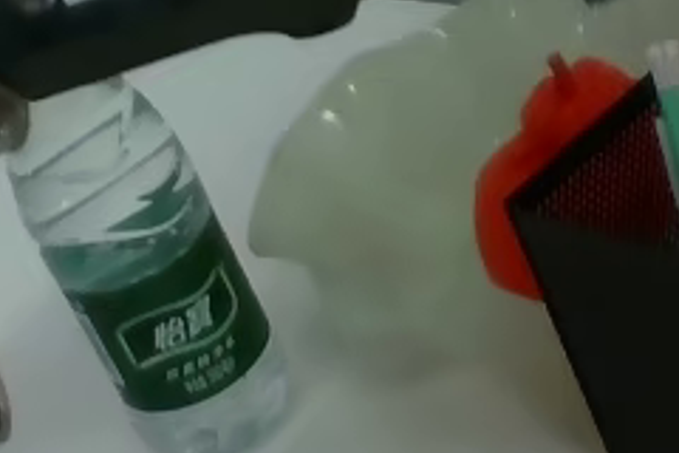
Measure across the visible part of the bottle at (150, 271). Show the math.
True span ~ 5.7 cm
Edges: (74, 310), (226, 234)
Apparent span = sqrt((226 - 74)**2 + (310 - 234)**2) = 170 px
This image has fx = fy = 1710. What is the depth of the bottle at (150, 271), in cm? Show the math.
Depth = focal length * true span / apparent span = 1710 * 5.7 / 170 = 57.3 cm
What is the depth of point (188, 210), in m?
0.563
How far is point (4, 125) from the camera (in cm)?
45.3
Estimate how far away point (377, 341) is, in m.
0.618
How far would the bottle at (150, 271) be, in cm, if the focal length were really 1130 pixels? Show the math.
Depth = focal length * true span / apparent span = 1130 * 5.7 / 170 = 37.9 cm
